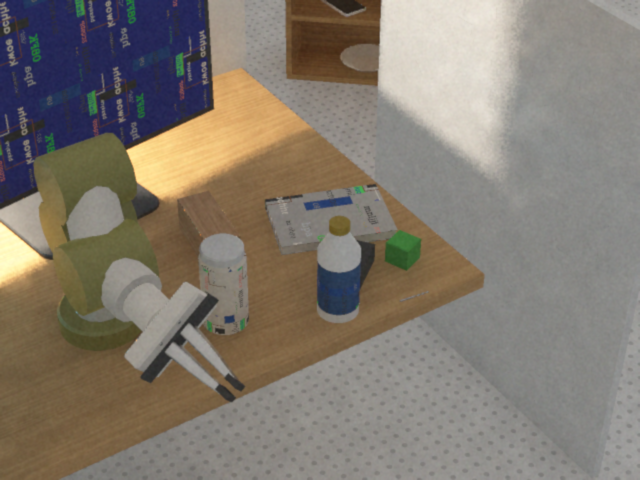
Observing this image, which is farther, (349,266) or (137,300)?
(349,266)

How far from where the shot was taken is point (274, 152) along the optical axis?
83.63 inches

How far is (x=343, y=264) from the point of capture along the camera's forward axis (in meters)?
1.716

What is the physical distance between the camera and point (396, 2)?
2.439m

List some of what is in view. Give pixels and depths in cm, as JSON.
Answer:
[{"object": "monitor", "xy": [93, 86], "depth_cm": 188.4}, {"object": "book", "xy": [315, 210], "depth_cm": 196.8}]

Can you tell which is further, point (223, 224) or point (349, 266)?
point (223, 224)

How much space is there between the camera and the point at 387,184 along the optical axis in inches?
106.87

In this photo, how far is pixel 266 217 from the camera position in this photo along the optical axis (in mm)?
1980

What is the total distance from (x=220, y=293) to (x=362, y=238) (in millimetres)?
309

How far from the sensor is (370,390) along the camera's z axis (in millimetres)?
2614

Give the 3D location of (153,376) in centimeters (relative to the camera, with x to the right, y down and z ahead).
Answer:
(-20.1, 16.5, 149.6)

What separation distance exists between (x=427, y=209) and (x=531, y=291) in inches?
13.01

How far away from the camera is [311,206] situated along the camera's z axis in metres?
1.976

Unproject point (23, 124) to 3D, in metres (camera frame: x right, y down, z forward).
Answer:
(-0.437, -0.170, 1.825)

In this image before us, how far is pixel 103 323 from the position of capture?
172.9 cm

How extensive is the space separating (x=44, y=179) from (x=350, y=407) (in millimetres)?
1151

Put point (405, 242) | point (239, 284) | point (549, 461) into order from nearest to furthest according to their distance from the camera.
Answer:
point (239, 284) < point (405, 242) < point (549, 461)

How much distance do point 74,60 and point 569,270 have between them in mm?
977
